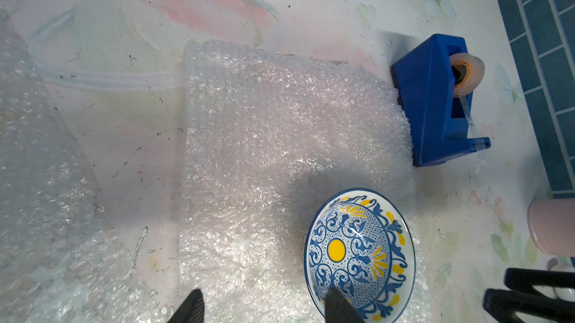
Prompt: How far forward must the end effector still travel before its fingertips draw even with the bowl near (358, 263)? Answer in a sentence.
Response: Looking down the gripper's axis, the fingertips are behind the bowl by 10.4 centimeters.

Prompt: does the blue tape dispenser fall within 20 centimeters of gripper tips
Response: No

Prompt: Where's the bowl relative to the claw, left or right? Answer in a sentence.
Response: Compared with the jaws, the bowl is off to the right.

